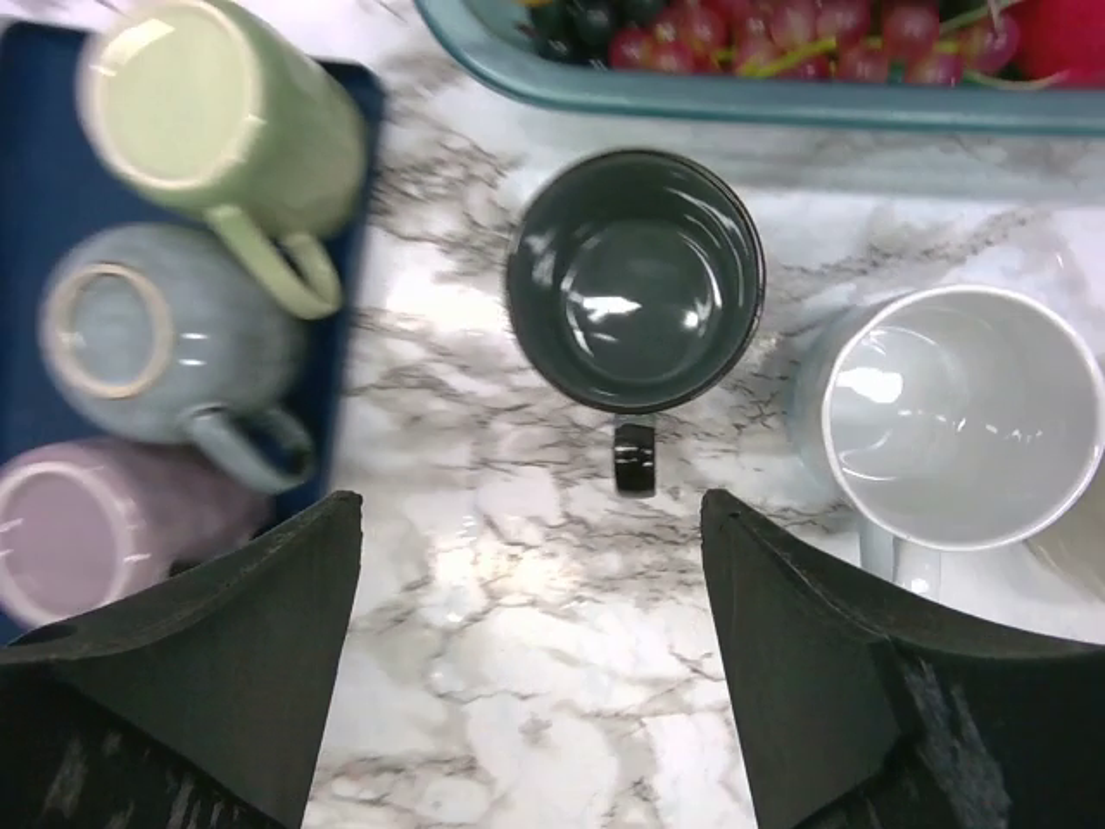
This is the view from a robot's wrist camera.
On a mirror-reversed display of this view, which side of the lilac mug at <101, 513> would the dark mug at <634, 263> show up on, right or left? left
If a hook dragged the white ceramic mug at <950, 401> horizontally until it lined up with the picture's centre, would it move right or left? left
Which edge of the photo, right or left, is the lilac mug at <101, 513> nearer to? left
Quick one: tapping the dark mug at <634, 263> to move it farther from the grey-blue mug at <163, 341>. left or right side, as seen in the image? left
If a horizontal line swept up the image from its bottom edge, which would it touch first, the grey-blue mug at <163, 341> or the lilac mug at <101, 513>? the lilac mug
